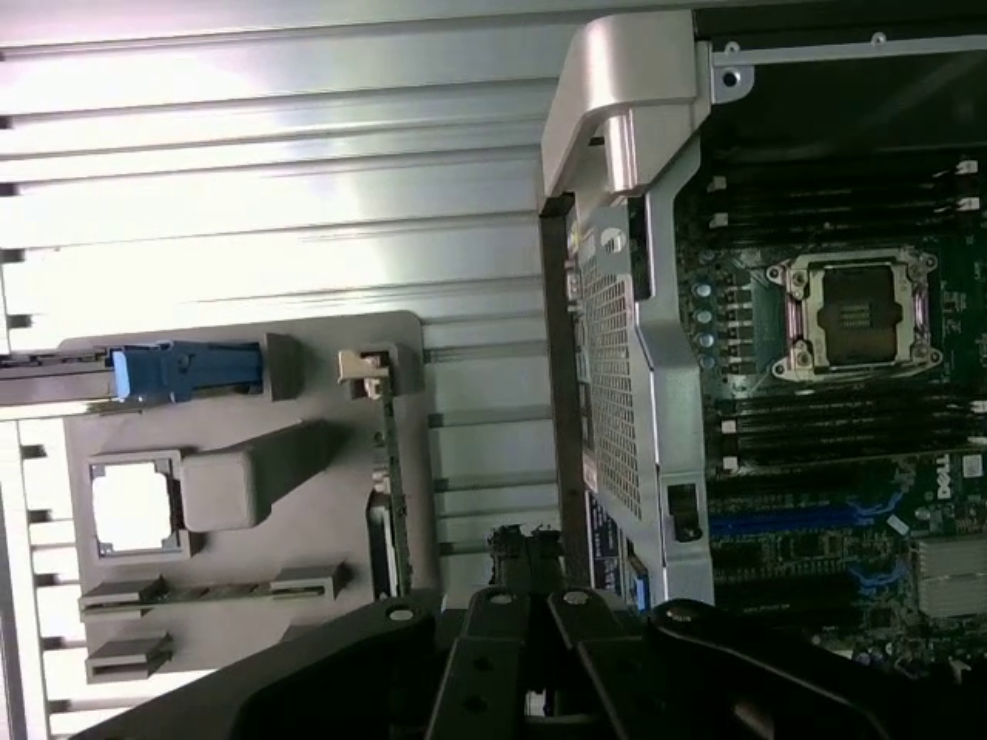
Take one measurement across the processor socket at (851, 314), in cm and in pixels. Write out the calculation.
True span ≈ 8.4 cm
Opposite edges: (785, 319), (927, 310)
Span in the image = sqrt((927 - 785)^2 + (319 - 310)^2) = 142 px
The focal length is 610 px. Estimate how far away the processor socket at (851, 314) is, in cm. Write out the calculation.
Depth = focal length * true span / span in the image = 610 * 8.4 / 142 = 36.1 cm
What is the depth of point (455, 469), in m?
0.37
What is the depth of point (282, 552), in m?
0.37
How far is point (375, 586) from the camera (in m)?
0.29
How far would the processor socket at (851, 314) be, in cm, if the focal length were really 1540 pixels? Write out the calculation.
Depth = focal length * true span / span in the image = 1540 * 8.4 / 142 = 91.1 cm
